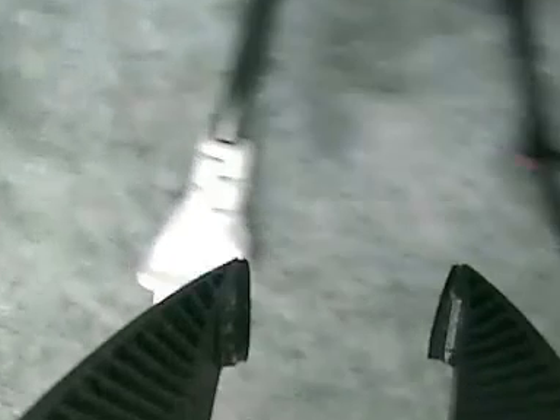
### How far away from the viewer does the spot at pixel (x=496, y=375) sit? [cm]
Depth: 9.8 centimeters.

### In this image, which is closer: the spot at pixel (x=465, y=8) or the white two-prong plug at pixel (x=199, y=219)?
Pretty sure it's the spot at pixel (x=465, y=8).

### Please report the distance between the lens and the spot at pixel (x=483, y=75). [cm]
Somewhere near 12.9 centimeters.

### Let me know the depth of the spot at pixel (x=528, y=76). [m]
I'd say 0.128 meters.

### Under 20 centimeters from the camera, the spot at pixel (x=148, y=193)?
Yes

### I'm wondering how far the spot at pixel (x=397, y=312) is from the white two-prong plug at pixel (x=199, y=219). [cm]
About 5.6 centimeters, straight-line.

